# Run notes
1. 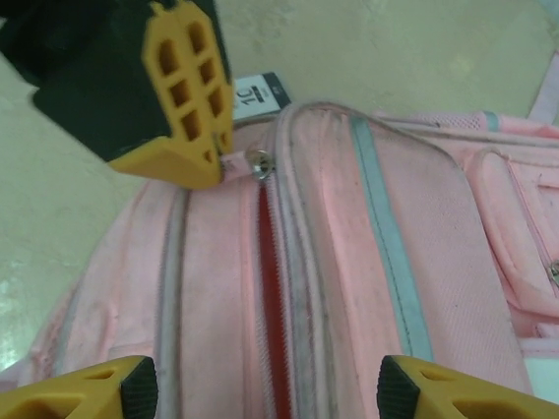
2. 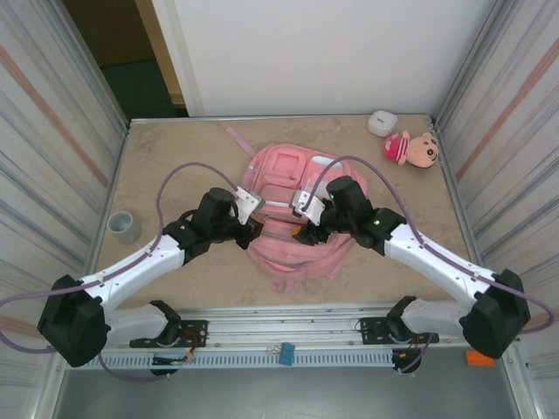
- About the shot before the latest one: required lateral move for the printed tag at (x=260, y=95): left
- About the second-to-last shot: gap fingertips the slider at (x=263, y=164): 0.085 meters
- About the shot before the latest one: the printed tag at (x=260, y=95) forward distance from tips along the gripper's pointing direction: 0.325 meters
